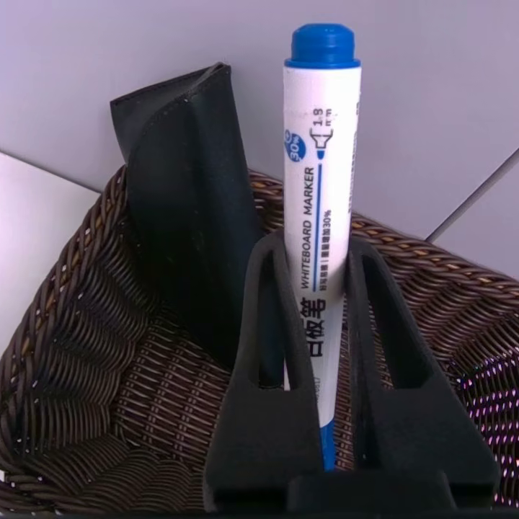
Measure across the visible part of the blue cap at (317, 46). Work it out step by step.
Actual size ≈ 1.2 cm
Endpoints: (291, 46), (354, 46)
Size in pixels = 354 - 291 = 63 px
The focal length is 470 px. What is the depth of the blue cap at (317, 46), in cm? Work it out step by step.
Depth = focal length · actual size / size in pixels = 470 · 1.2 / 63 = 9.0 cm
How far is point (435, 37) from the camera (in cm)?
17.9
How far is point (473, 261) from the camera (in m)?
0.287
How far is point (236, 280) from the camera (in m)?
0.243
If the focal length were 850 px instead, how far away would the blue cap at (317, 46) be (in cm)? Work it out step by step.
Depth = focal length · actual size / size in pixels = 850 · 1.2 / 63 = 16.2 cm
